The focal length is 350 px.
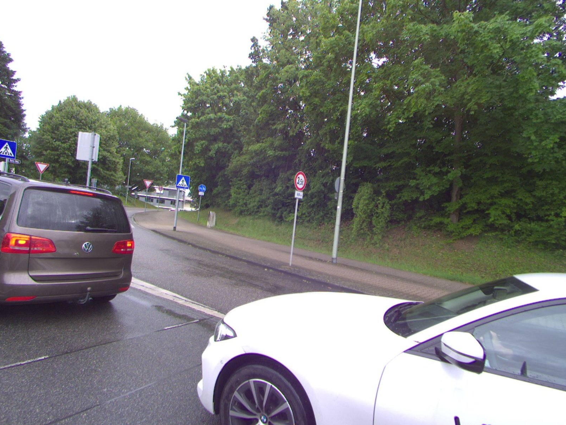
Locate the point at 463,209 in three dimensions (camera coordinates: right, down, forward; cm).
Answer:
(828, -12, 1623)

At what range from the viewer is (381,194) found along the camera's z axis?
18.6 metres

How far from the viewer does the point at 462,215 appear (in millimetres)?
16336

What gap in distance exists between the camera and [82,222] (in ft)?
16.3

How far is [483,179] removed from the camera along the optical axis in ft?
51.8

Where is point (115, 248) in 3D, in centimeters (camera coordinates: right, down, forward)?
(-223, 46, 459)

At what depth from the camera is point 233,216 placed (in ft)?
97.7

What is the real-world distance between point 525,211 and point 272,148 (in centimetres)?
1325

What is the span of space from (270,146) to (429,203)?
9771 mm

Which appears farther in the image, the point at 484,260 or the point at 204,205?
the point at 204,205

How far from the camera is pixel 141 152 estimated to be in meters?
70.7

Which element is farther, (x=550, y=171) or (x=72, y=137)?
(x=72, y=137)

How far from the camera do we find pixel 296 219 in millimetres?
22128

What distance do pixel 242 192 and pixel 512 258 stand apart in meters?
19.1

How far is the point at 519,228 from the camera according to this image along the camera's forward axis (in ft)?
47.0

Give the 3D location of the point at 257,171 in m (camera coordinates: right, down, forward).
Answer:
(-1.90, -2.91, 26.08)

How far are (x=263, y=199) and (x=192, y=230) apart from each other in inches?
223

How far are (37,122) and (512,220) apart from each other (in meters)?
58.6

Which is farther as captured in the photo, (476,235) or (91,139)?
(91,139)

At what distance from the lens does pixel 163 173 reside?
72334 millimetres

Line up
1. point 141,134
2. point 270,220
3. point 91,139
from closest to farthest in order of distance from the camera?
point 270,220 < point 91,139 < point 141,134

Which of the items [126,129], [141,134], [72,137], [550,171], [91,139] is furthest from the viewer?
[126,129]

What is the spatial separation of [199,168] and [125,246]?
1091 inches
